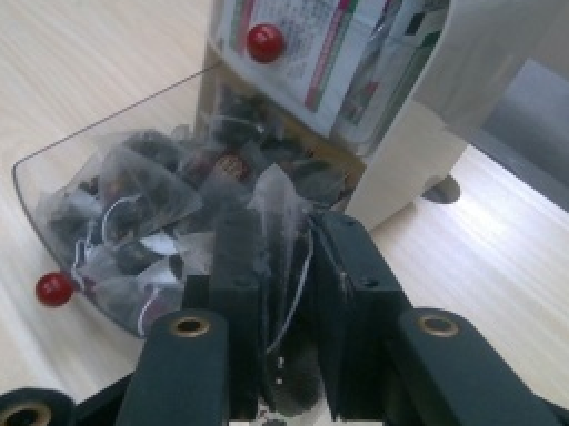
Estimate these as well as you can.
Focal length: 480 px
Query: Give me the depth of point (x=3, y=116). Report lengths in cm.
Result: 33.6 centimetres
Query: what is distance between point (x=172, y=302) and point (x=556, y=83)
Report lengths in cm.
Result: 235.5 centimetres
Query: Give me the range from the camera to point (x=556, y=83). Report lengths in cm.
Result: 215.1 centimetres
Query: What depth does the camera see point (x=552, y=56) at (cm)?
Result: 148.9 centimetres
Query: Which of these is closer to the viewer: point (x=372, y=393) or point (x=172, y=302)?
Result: point (x=372, y=393)
